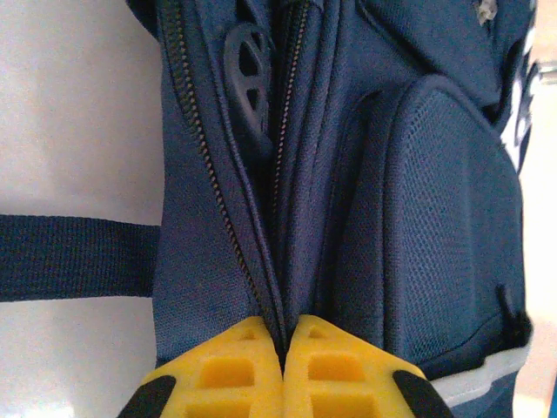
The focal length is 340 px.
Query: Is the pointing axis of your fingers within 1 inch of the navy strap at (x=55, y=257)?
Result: no
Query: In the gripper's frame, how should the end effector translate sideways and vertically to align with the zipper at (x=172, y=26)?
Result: left: 1.0 inches and up: 3.0 inches
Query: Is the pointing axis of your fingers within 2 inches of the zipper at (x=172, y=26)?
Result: no
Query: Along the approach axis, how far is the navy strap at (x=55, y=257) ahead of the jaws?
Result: 1.0 inches
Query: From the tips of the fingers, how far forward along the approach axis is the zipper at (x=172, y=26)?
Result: 0.6 inches
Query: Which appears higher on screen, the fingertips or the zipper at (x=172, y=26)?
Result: the zipper at (x=172, y=26)
